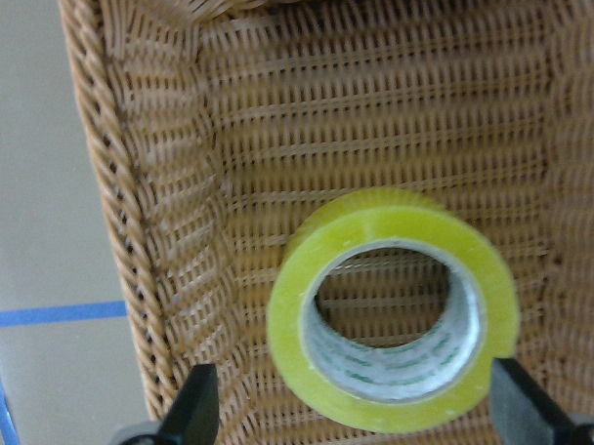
How far to the side of the end effector does the tape located at (411, 386) lie? Roughly is fine. Say it as you would aloud.
Answer:
three centimetres right
Along the approach axis only, how far from the fingertips to the tape located at (411, 386)? Roughly is fine. Say it as you would aloud.
Answer:
five centimetres
Compute the up-down displacement of the tape located at (411, 386) from the gripper's pointing axis in the gripper's frame. Roughly is fine. Say it as you would aloud.
Answer:
three centimetres down
